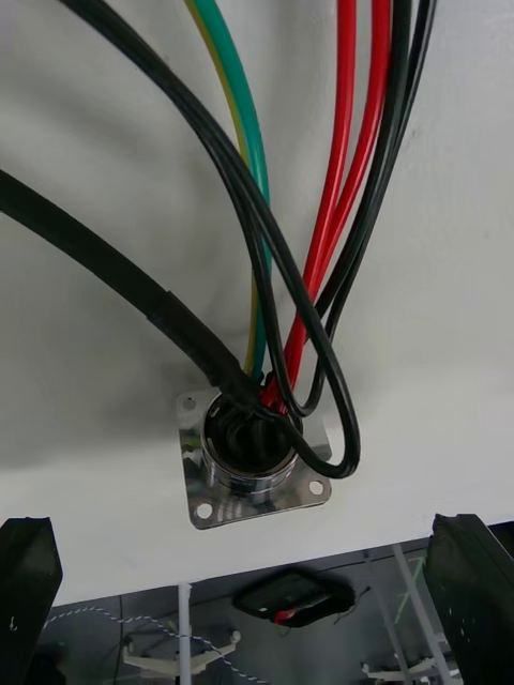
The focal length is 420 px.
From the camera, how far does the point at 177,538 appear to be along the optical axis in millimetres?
130

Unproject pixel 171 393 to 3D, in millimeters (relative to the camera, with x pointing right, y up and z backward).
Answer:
(-18, -11, -91)

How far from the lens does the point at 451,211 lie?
0.238 feet

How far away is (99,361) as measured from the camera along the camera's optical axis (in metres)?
0.082

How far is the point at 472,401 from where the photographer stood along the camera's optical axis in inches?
4.25

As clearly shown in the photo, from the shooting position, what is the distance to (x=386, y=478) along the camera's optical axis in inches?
4.97

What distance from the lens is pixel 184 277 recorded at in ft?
0.241

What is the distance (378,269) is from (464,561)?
63 millimetres

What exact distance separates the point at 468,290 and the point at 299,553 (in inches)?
4.44

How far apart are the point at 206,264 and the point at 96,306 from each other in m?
0.021

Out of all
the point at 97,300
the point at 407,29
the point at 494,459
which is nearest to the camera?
the point at 407,29

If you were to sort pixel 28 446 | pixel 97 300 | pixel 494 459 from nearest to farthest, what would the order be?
pixel 97 300
pixel 28 446
pixel 494 459

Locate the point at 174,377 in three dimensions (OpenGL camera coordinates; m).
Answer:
(-0.017, -0.008, -0.088)

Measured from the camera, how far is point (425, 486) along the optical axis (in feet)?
0.435

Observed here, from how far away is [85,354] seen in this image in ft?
0.264

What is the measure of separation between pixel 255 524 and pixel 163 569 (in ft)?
0.127

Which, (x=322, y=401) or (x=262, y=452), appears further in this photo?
(x=322, y=401)

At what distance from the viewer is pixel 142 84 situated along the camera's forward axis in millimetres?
55

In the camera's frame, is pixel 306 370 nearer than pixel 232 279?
No

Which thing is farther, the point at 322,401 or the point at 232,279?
the point at 322,401

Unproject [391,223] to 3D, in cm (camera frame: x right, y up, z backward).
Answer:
(2.4, 2.0, -7.2)

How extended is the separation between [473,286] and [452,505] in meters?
0.094
